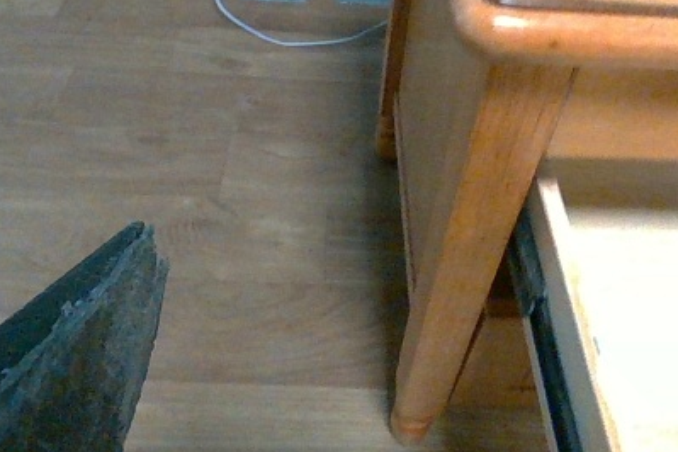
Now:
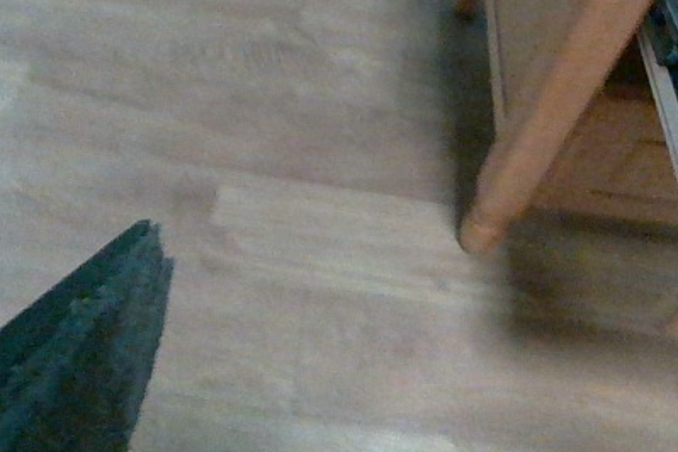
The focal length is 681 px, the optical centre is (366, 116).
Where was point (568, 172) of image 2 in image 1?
[479, 376]
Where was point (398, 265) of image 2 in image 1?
out of view
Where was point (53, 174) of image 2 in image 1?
out of view
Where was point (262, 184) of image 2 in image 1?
[181, 391]
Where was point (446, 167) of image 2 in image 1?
[376, 342]
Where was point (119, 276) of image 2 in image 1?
on the gripper
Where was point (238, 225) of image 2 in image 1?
[155, 445]
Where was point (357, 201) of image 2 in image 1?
[283, 397]
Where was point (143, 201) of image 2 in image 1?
hidden
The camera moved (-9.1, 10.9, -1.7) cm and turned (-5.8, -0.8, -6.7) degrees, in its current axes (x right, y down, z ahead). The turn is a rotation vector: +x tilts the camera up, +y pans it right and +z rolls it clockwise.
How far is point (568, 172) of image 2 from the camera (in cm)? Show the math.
In image 1: (479, 376)
Lens distortion: small
Corrected for the turn = (479, 376) rotated by (5.8, 0.8, 6.7) degrees = (459, 312)
Parallax in y = 312 - 172 = 140 px
Pixels from centre = 312 - 116 = 196 px
Depth = (focal length · move down - pixels from centre · move ahead) / parallax = (681 · 10.9 - 196 · (-1.7)) / 140 = (7422.9 - (-333.2)) / 140 = 7756.1 / 140 = 55.4 cm
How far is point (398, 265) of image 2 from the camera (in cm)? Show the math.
In image 1: out of view, so can't triangulate
Depth by eye ≈ 66.3 cm
